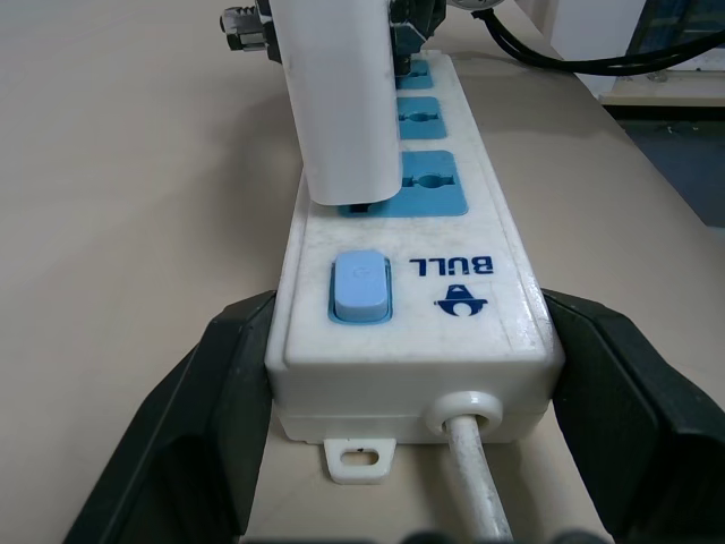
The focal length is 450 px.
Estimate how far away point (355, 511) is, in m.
0.10
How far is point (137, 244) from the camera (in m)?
0.15
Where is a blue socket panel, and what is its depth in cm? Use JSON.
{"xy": [431, 183], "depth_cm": 12.6}
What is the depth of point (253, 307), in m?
0.09
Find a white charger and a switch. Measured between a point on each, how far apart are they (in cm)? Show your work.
White charger: at (340, 101), depth: about 9.0 cm
Switch: at (360, 285), depth: about 9.0 cm
Gap across the image: about 3.7 cm
Depth gap = 9.0 - 9.0 = 0.0 cm
Straight-line distance = sqrt(gap across the image^2 + depth gap^2) = sqrt(3.7^2 + 0.0^2) = 3.7 cm
